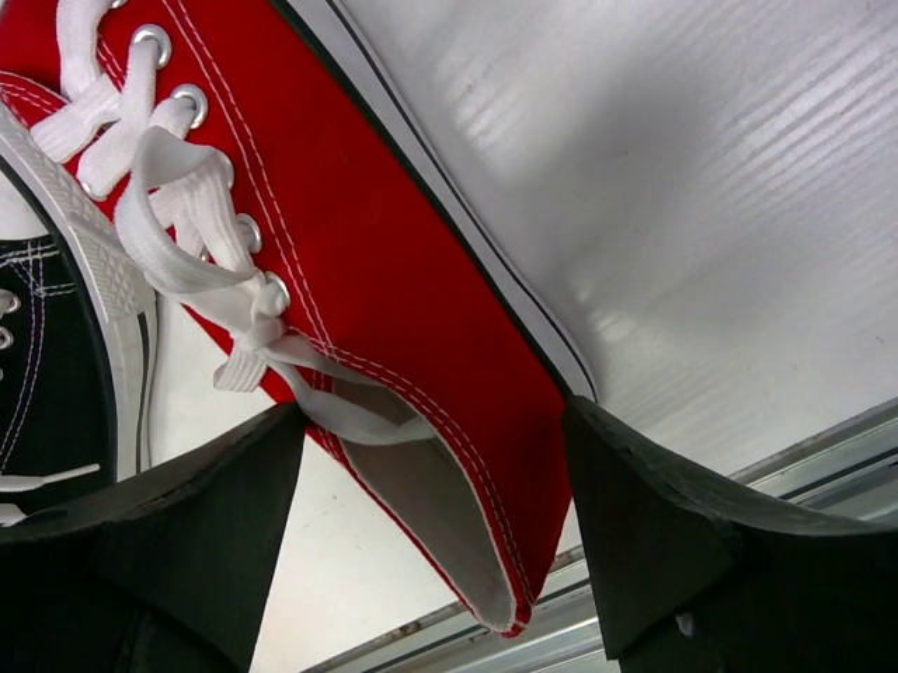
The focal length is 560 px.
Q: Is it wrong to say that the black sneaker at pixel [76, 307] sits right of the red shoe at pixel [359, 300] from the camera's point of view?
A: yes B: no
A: A
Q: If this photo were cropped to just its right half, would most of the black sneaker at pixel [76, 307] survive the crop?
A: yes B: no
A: B
